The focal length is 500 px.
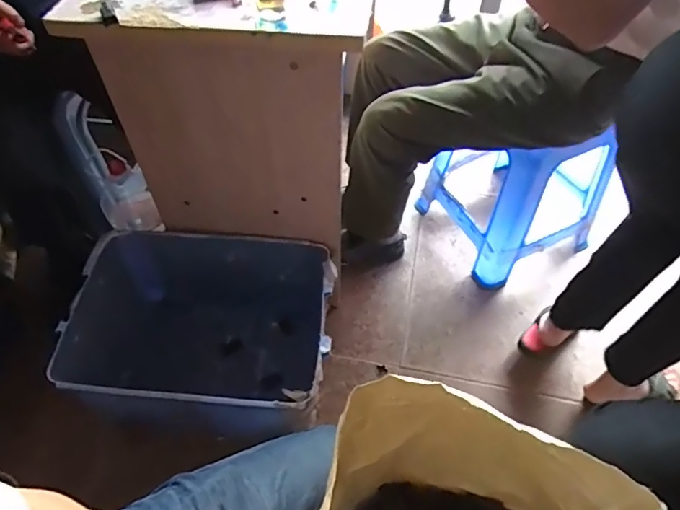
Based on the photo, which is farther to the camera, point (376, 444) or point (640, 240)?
point (640, 240)

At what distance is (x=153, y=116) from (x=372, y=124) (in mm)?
421

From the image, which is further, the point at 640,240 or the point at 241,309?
the point at 241,309

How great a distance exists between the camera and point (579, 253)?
1.388m

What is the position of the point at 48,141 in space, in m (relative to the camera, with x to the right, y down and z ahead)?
(-0.712, -0.276, 1.181)

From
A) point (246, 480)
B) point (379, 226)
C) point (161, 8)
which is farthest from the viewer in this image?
point (379, 226)

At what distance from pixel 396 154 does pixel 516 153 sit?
0.245 meters

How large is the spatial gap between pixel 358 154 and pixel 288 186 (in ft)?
0.726

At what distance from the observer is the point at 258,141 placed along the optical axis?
906mm

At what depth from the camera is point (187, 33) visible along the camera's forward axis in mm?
689

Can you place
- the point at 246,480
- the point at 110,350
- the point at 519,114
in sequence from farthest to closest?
the point at 110,350 > the point at 519,114 > the point at 246,480

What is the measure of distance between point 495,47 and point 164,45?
0.641m

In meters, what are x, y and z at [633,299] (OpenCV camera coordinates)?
(0.617, 0.093, 1.077)

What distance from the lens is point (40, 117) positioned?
3.599ft

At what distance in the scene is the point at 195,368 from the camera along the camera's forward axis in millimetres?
1218

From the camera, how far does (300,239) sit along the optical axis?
1.079 meters

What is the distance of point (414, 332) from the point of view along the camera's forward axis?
1.264m

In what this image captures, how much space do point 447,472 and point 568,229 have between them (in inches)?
33.85

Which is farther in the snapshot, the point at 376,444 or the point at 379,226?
the point at 379,226

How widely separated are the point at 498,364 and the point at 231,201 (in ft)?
2.444

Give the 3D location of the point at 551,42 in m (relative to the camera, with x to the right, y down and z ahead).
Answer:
(0.391, -0.394, 0.947)

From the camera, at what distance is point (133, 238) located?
1076 millimetres

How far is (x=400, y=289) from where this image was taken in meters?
1.326
